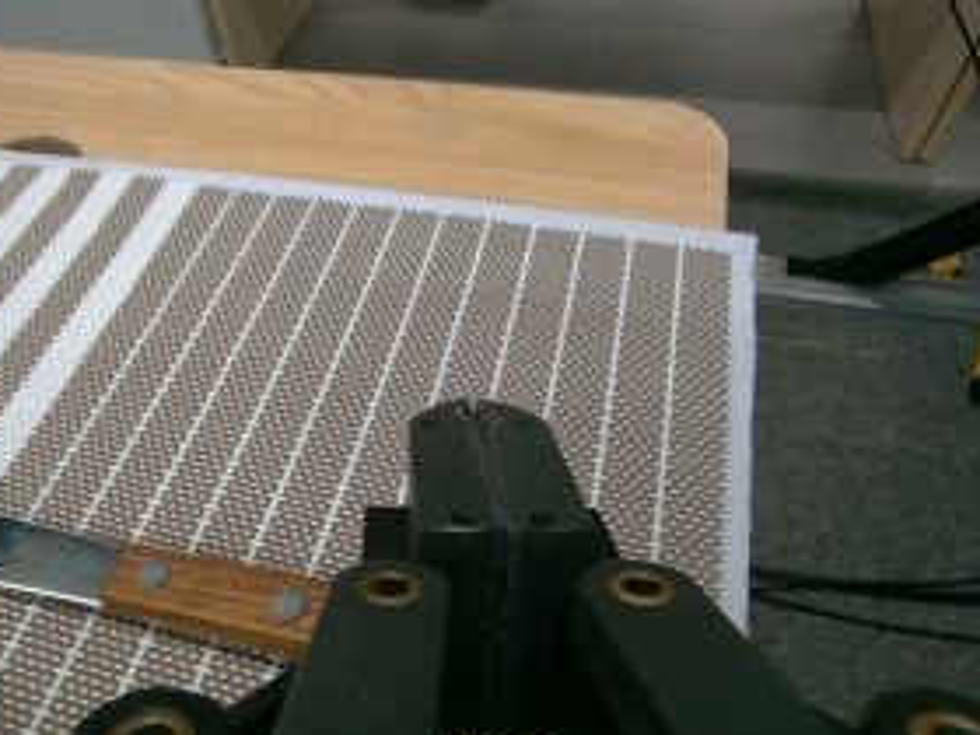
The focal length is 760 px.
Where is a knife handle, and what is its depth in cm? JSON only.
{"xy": [211, 596], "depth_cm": 13.8}
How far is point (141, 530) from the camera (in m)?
0.157
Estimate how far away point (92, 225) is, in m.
0.220
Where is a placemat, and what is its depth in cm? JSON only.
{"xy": [92, 348], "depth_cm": 18.9}
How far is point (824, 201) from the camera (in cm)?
113.0
